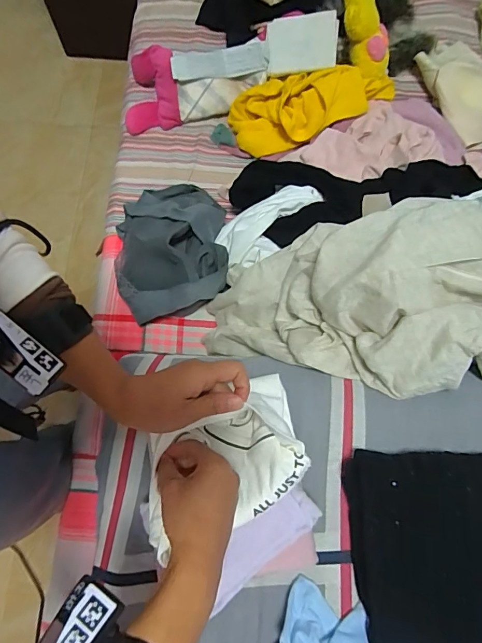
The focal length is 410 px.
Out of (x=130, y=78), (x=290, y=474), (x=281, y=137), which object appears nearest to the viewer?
(x=290, y=474)

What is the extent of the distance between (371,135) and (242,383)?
662mm

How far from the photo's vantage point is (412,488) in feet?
1.375

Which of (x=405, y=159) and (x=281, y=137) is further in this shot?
(x=281, y=137)

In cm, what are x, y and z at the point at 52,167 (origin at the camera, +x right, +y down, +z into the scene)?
(-68.0, -55.5, 148.8)

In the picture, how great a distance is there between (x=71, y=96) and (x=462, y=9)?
1336 mm

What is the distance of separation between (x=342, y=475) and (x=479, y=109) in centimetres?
86.4

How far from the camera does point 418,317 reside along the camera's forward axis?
0.485 meters

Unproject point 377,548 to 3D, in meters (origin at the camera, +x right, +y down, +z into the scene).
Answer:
(0.137, 0.227, 0.415)

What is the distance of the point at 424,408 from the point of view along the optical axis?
0.522 m

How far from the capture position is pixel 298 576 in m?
0.446

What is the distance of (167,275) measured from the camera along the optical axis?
30.41 inches

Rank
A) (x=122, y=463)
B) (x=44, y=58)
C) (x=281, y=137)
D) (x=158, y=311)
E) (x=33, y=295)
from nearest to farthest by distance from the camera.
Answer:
(x=33, y=295), (x=122, y=463), (x=158, y=311), (x=281, y=137), (x=44, y=58)

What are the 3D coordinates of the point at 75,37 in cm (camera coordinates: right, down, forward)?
(-62.5, -107.2, 156.1)

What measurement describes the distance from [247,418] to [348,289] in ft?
0.700

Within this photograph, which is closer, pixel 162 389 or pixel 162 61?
pixel 162 389

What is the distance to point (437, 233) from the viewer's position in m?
0.501

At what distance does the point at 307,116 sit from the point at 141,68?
1.354 feet

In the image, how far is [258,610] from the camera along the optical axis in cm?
44.5

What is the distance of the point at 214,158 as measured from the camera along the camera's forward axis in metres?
0.927

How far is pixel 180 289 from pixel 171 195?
8.02 inches

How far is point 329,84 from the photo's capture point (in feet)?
2.699
